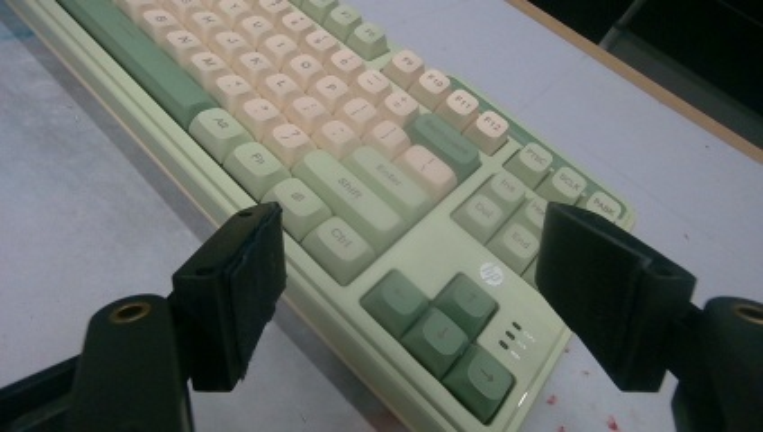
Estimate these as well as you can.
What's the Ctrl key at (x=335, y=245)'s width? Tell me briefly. Looks like 23 mm.
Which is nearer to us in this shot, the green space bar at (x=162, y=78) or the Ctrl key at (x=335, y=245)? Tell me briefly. Going with the Ctrl key.
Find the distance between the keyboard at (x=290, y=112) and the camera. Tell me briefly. 175 mm or so.
